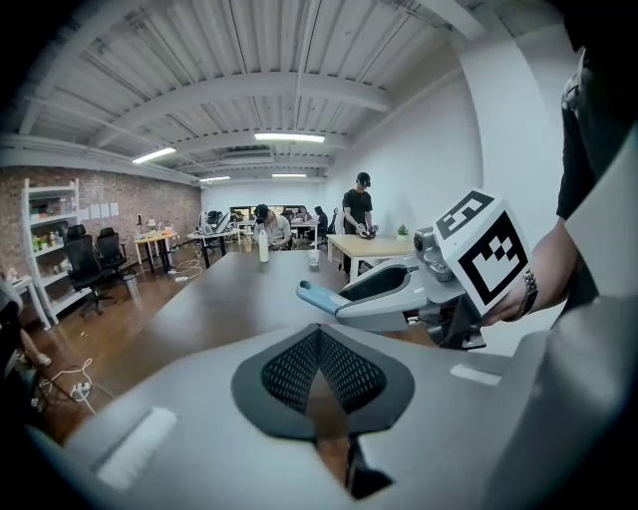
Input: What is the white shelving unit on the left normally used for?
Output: Storing items
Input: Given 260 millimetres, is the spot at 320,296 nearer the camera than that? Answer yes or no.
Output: Yes
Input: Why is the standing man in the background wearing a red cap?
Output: His cap is black, not red.
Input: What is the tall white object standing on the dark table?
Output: It is a bottle.
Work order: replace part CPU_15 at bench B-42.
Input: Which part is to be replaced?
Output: CPU_15
